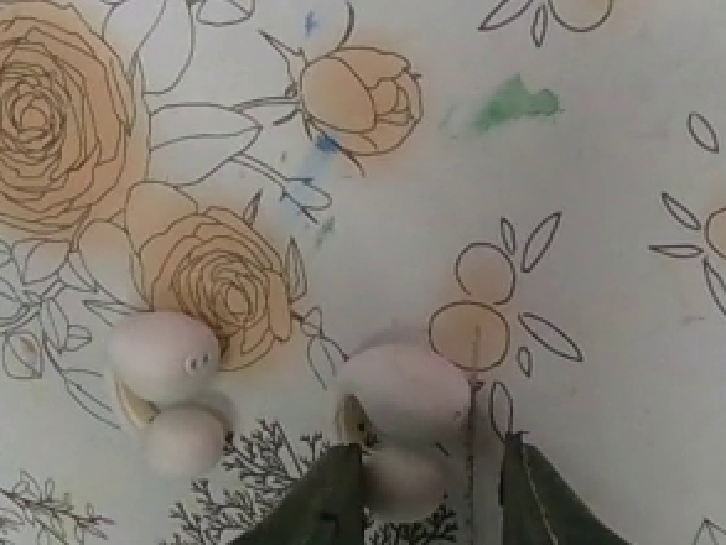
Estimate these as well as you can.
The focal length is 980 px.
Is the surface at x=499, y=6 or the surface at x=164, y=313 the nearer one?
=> surface at x=499, y=6
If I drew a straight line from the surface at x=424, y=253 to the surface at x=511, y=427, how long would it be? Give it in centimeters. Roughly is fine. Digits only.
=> 3
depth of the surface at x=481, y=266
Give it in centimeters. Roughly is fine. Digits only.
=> 15
